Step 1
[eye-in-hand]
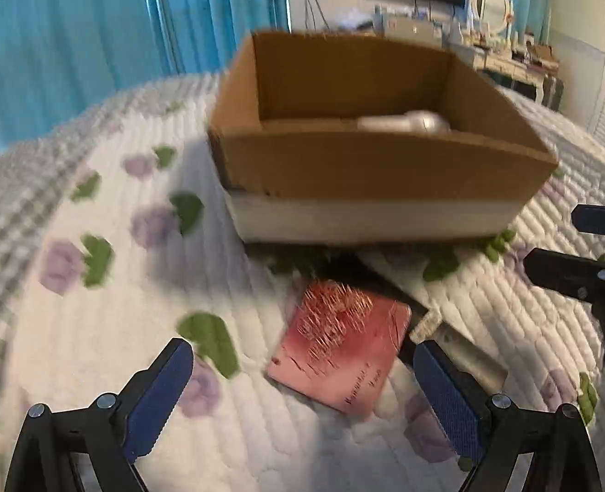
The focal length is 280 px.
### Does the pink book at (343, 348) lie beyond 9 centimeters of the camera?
yes

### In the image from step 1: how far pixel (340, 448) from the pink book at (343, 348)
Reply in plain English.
The distance separating pixel (340, 448) and the pink book at (343, 348) is roughly 5.5 centimeters.

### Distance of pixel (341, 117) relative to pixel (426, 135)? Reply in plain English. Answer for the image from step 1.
In the real scene, pixel (426, 135) and pixel (341, 117) are separated by 20.2 centimeters, point to point.

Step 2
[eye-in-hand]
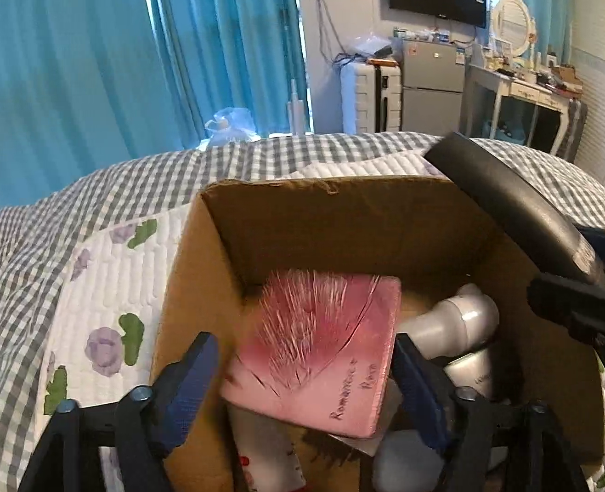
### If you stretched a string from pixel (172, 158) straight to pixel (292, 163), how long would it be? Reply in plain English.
Going straight from pixel (172, 158) to pixel (292, 163) covers 19.3 centimeters.

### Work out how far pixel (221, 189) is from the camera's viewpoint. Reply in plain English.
Pixel (221, 189) sits 14.5 centimeters from the camera.

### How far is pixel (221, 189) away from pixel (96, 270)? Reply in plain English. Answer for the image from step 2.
Taking depth into account, pixel (221, 189) and pixel (96, 270) are 20.5 centimeters apart.

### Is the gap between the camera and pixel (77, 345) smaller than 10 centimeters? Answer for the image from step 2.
no

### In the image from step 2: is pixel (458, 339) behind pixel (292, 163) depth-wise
no

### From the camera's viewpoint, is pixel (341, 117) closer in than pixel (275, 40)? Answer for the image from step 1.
no

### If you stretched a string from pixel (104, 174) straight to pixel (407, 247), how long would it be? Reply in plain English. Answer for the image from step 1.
distance from pixel (104, 174) to pixel (407, 247) is roughly 26.9 centimeters

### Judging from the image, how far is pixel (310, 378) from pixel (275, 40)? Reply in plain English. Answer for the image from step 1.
The segment joining pixel (310, 378) and pixel (275, 40) has a length of 26.8 centimeters.

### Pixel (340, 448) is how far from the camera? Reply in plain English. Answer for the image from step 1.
The camera sees pixel (340, 448) at a depth of 11.5 centimeters.

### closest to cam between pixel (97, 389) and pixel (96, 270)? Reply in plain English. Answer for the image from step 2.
From the camera's viewpoint, the closer of pixel (97, 389) and pixel (96, 270) is pixel (97, 389).

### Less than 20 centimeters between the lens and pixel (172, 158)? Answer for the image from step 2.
no

